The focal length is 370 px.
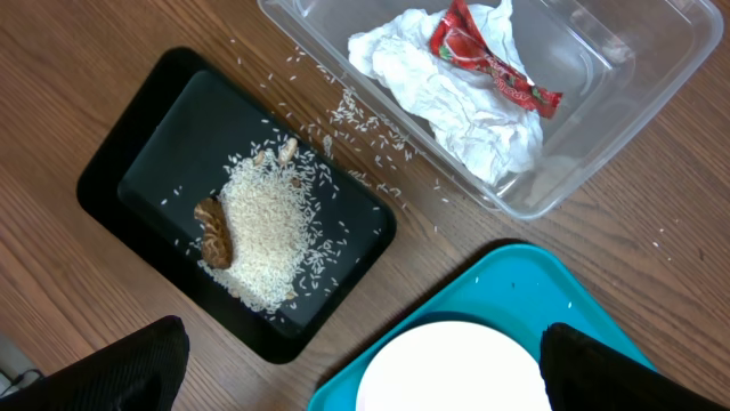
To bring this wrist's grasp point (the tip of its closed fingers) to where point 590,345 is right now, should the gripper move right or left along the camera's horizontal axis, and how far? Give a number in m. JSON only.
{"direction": "right", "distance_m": 0.048}

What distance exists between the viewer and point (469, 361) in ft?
1.18

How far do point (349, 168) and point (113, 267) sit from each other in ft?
0.91

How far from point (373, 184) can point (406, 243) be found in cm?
6.7

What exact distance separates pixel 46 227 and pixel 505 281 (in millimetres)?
488

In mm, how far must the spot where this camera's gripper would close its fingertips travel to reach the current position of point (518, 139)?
260

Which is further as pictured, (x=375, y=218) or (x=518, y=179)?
(x=375, y=218)

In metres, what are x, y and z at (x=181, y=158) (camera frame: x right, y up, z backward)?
(-0.191, 0.051, -0.378)

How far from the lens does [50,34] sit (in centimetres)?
38.7

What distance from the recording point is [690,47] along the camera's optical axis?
0.27m

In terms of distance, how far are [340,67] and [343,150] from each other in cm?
8.0

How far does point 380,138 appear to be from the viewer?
0.36 m

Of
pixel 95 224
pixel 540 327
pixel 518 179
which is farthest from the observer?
pixel 95 224

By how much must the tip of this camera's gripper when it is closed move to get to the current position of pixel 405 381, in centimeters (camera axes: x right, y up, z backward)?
(3.8, -13.9, -27.1)

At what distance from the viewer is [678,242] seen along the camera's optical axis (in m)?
0.34

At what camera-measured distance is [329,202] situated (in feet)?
1.21

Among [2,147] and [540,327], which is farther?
[2,147]

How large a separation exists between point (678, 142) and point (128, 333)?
0.58m

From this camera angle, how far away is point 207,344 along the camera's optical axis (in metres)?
0.39

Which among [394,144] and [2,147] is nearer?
[394,144]

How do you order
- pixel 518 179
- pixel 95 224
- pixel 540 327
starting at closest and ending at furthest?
pixel 518 179 < pixel 540 327 < pixel 95 224

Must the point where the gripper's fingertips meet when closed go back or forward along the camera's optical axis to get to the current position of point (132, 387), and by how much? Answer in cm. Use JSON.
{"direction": "back", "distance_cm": 2.1}

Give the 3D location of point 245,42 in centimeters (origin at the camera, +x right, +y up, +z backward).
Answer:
(-12.2, 16.5, -36.8)

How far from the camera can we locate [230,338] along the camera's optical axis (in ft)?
1.27

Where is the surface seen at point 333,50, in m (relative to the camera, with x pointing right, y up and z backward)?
(-0.033, 0.150, -0.353)

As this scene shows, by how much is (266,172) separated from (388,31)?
177 millimetres

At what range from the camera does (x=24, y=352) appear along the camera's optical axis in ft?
1.35
